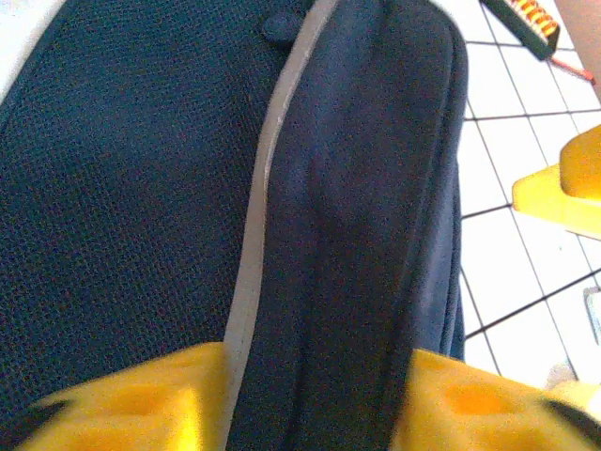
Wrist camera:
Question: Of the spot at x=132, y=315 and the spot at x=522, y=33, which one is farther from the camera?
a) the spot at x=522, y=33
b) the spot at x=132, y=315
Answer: a)

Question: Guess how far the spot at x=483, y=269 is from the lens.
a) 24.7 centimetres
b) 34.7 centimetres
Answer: b)

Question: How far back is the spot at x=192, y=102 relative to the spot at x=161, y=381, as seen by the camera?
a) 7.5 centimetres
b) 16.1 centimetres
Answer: a)

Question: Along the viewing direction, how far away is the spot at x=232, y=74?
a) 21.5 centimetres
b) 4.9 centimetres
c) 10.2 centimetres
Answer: a)

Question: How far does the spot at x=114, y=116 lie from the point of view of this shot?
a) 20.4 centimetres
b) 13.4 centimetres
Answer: b)

